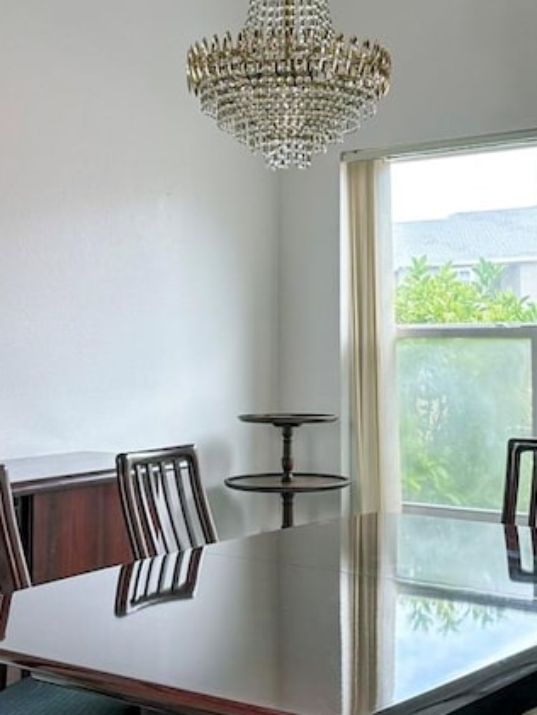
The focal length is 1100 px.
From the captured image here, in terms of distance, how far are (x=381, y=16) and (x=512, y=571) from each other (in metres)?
3.17

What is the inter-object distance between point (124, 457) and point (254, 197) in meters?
2.42

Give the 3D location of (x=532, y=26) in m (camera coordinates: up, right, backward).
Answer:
(1.42, 1.14, -4.63)

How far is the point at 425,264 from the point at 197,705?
361cm

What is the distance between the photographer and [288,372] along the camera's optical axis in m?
5.53

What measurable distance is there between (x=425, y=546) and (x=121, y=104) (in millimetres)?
2402

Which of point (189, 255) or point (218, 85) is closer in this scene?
point (218, 85)

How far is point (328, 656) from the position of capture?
2003 millimetres

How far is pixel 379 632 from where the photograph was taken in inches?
84.8

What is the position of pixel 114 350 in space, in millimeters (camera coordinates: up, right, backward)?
(31, -637, -4613)

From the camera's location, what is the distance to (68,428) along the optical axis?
4.41 meters

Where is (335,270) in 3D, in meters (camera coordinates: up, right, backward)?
(0.42, 0.33, -5.32)

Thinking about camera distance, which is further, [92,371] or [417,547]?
[92,371]

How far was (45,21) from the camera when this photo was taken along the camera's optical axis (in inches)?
166

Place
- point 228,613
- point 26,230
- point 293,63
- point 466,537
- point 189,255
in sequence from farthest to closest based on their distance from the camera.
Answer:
point 189,255
point 26,230
point 466,537
point 293,63
point 228,613

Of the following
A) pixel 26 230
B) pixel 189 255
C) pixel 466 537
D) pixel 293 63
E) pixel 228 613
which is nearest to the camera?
pixel 228 613

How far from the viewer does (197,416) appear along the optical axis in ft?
16.6

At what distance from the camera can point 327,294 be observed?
211 inches

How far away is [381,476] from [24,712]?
286cm

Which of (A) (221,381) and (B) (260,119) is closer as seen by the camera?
(B) (260,119)

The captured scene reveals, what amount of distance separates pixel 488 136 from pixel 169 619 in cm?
312

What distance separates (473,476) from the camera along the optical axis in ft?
16.4

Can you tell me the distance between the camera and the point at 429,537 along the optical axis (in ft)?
10.8
